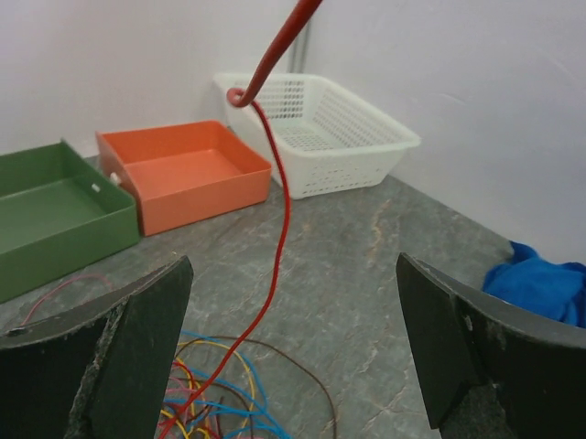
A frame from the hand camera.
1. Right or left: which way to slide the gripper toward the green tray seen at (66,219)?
left
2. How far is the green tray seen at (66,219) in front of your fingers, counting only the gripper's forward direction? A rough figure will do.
21 cm
